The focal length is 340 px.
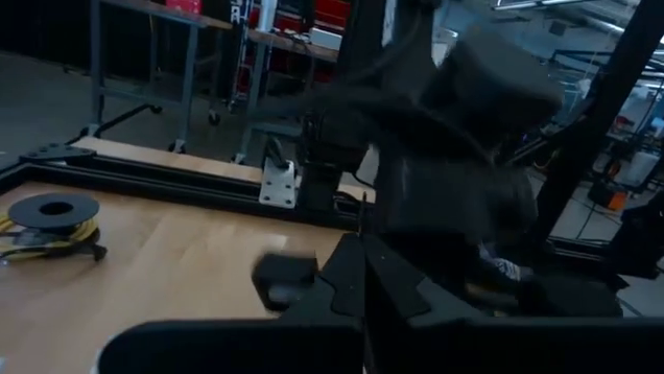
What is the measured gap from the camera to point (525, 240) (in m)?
0.532

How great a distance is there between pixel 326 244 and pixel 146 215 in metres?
0.224

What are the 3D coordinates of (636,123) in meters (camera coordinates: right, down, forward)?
(3.490, -0.725, 3.834)

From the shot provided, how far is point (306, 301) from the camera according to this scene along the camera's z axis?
0.064 metres

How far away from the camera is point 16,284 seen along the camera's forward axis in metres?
0.274

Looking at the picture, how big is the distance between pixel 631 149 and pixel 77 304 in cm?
518.4

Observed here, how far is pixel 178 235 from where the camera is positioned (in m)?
0.387

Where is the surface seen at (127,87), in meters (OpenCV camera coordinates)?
(-1.732, -0.846, 2.855)

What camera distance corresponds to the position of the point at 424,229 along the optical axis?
15.6 cm

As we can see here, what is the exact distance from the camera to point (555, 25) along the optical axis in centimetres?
445.7

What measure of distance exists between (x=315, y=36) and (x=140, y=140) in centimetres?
153.4

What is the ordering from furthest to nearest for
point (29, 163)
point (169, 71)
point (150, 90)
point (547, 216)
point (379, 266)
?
point (169, 71) > point (150, 90) > point (547, 216) > point (29, 163) > point (379, 266)

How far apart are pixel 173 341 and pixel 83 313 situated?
0.990 ft

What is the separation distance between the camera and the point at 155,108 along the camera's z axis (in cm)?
335.9

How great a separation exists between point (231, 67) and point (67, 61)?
1.913 m

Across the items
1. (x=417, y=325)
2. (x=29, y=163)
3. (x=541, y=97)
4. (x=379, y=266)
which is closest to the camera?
(x=417, y=325)

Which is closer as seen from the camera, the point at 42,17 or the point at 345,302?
the point at 345,302

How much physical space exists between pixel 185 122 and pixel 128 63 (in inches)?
51.15

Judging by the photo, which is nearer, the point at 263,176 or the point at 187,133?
the point at 263,176

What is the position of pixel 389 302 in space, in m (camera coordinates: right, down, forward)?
(0.012, 0.024, 0.071)

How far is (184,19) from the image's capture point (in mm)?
2223

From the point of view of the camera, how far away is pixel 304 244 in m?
0.432

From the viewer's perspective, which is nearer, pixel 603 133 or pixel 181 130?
pixel 603 133
